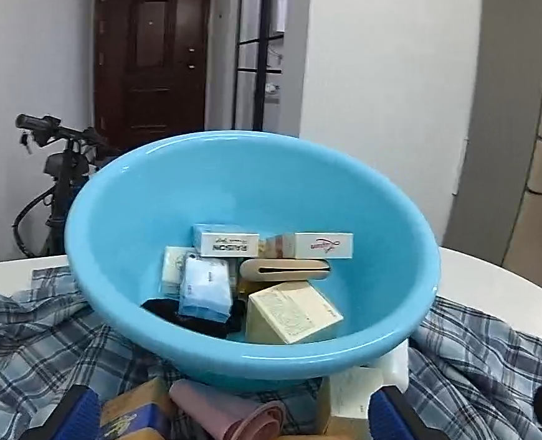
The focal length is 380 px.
depth reading for the pink roll at (228, 417): 20.5 cm
sensor-to-surface at (65, 102) distance: 242.7 cm
the light blue basin at (390, 250) z-depth: 33.9 cm
lens-to-surface at (343, 254) distance: 33.3 cm
distant one of the surface at (175, 353), the surface at (51, 182): the surface at (51, 182)
closer: the surface at (419, 302) or the surface at (297, 22): the surface at (419, 302)
range to the surface at (134, 333): 19.4 cm
